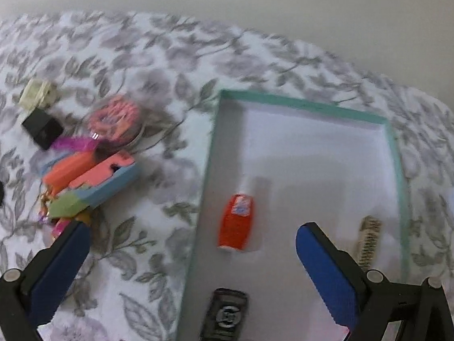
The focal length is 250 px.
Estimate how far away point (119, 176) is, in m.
0.236
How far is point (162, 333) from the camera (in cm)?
18.3
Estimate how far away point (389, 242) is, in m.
0.200
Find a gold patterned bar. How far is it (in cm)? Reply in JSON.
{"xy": [368, 241], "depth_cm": 19.2}
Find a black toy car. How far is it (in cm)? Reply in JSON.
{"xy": [223, 324], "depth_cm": 16.2}
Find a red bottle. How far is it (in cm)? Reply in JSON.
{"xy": [235, 221], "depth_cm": 21.3}
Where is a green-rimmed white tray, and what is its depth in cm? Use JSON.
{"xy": [393, 143], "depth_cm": 23.3}
